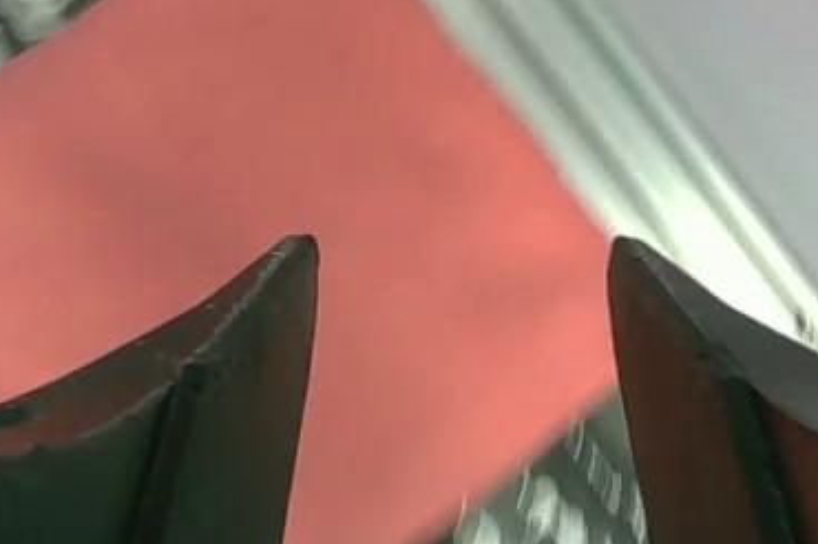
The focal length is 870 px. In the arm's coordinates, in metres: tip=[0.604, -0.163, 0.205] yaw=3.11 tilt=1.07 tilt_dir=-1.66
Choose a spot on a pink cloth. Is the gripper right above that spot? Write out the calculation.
Pink cloth: pixel (257, 91)
Spot straight below the gripper: (415, 292)
Error right in the picture ≈ -0.061 m
Error up in the picture ≈ 0.076 m
Picture right, in the arm's axes = (cos(yaw), sin(yaw)) = (cos(3.11), sin(3.11)) = (-1.000, 0.032)
Picture up, in the arm's axes = (-sin(yaw), cos(yaw)) = (-0.032, -1.000)
Move = error right * picture right + error up * picture up = -0.061 * (-1.000, 0.032) + 0.076 * (-0.032, -1.000) = (0.059, -0.078) m
Target = tip + move = (0.604, -0.163) + (0.059, -0.078) = (0.663, -0.241) m
Distance to move = sqrt(0.059^2 + (-0.078)^2) = 0.098 m
Lined up (within 0.02 m)? 0.098 >= 0.02, so no
